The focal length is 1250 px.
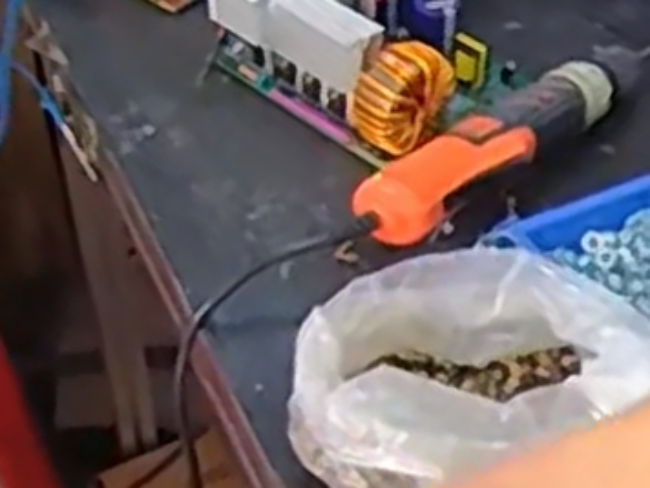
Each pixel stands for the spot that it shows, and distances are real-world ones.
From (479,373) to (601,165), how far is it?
225 mm

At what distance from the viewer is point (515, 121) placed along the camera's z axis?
742 millimetres

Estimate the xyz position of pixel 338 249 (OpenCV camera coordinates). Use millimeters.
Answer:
(8, 3, 705)

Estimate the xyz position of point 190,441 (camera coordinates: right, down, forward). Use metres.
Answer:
(-0.142, 0.208, 1.317)

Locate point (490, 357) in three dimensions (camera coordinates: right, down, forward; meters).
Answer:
(0.078, 0.053, 0.599)

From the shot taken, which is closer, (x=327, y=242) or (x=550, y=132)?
(x=327, y=242)

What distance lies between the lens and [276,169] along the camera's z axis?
78.7 cm

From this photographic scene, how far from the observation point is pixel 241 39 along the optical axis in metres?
0.823

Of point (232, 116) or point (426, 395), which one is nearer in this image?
point (426, 395)

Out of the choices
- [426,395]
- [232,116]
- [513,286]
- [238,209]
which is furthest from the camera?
[232,116]

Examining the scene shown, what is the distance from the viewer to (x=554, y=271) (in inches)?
23.05

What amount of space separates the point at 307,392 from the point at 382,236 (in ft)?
0.572

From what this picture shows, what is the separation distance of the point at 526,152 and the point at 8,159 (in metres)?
0.854

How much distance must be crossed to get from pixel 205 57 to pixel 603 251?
1.005ft

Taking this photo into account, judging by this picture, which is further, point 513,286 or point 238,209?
point 238,209

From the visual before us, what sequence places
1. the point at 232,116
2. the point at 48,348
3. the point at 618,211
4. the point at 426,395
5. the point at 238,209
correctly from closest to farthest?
the point at 426,395
the point at 618,211
the point at 238,209
the point at 232,116
the point at 48,348

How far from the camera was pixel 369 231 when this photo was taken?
2.289 ft

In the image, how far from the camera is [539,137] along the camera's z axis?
76.4cm

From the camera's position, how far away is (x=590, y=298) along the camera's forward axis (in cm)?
57.0

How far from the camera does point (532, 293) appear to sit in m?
0.583

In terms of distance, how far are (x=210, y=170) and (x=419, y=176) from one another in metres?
0.147

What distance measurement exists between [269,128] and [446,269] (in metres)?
0.259

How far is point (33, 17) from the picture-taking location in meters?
0.973
